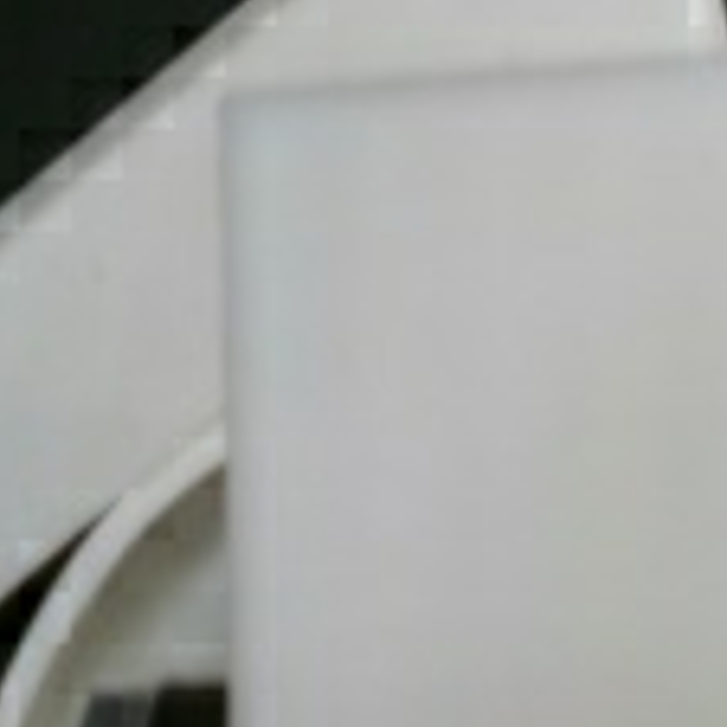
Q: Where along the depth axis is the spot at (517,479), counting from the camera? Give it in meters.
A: 0.099
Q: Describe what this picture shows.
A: A blurry close-up shows a plain pale grey or white flat-sided object in front of a light diagonal band and part of a curved, pale rim, with dark areas at the left.
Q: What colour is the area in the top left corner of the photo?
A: Black or very dark
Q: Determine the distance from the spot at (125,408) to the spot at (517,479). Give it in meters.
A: 0.045
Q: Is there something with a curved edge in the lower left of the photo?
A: Yes, part of a pale curved rim is visible there.
